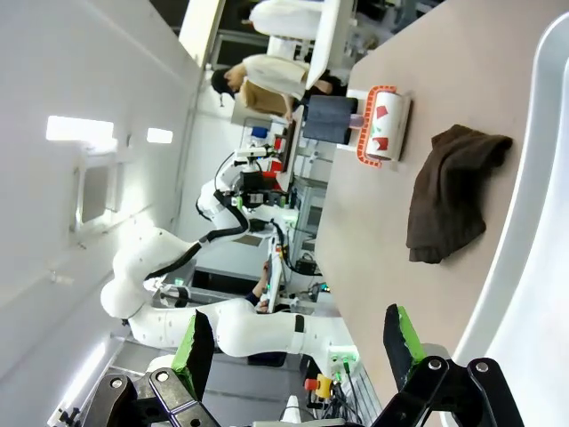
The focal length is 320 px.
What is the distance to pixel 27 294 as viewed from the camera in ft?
5.874

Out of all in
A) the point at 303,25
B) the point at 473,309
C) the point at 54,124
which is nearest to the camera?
the point at 473,309

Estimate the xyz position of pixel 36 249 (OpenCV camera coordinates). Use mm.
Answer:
(-1820, 219, 1889)

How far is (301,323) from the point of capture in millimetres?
833

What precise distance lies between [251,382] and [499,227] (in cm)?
402.5

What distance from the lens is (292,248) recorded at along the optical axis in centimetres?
227.6

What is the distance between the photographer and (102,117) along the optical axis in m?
2.508

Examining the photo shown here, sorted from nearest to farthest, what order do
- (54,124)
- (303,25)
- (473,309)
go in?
(473,309) → (54,124) → (303,25)

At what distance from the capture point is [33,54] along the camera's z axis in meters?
1.379

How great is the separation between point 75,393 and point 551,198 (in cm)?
356.9

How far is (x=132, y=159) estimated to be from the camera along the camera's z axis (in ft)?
11.001

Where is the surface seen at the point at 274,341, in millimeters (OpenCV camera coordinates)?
(-26, 307, 785)

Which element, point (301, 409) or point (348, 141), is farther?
point (301, 409)

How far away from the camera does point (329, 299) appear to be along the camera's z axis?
7.818ft

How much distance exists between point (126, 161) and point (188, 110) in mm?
2012

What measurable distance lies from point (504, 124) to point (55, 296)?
296.9 centimetres

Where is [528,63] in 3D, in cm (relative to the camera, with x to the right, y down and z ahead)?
(23.0, -14.7, 21.8)

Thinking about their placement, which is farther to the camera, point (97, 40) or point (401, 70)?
point (97, 40)

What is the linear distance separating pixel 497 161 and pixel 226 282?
5.955 m

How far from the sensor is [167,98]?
3924mm

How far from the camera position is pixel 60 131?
193.3 centimetres

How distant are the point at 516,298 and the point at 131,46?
3401mm

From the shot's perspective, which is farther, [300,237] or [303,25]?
[303,25]
